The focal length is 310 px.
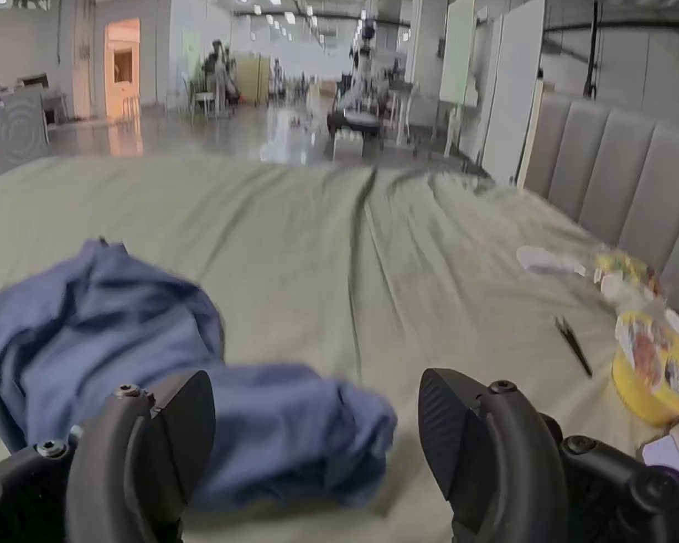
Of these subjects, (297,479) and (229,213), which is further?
(229,213)

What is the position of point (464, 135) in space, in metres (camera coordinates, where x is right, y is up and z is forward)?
(1.666, 1.729, 3.647)

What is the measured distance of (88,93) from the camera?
4.95 m

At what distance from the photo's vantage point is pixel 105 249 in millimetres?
320

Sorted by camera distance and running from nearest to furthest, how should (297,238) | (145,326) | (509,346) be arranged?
(145,326) → (509,346) → (297,238)

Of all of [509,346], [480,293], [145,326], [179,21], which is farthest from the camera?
[179,21]

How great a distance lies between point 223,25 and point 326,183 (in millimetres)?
7849

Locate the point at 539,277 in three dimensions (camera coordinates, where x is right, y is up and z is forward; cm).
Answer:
(34.5, -1.9, 47.6)

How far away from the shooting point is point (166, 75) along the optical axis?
5160 mm

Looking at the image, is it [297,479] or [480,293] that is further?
[480,293]

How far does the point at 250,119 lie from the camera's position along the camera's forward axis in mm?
4906

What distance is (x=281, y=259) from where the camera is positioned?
45.0 cm

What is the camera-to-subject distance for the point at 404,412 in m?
0.27

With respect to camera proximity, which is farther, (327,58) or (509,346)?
(327,58)

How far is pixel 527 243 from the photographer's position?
57.9 centimetres

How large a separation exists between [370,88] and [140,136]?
3.36m

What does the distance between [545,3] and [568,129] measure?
2028 millimetres

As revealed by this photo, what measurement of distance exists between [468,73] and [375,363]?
3759 mm

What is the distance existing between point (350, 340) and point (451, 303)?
0.16 m

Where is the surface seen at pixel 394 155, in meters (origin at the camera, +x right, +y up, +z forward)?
(0.643, 1.321, 3.399)

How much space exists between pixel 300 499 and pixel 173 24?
25.718ft

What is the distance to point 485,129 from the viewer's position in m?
2.97

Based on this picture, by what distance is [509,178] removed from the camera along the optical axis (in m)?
2.40
